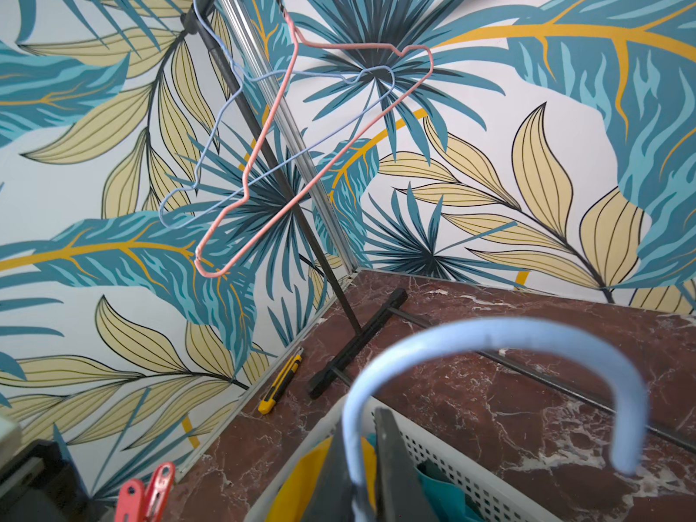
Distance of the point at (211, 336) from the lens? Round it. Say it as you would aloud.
twenty-eight inches
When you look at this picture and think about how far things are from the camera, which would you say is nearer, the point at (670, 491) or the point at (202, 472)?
the point at (670, 491)
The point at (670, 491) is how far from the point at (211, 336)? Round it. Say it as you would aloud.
thirty-one inches
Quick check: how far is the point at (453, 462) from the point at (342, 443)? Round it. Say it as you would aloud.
thirteen inches
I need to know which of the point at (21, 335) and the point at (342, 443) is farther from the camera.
the point at (21, 335)
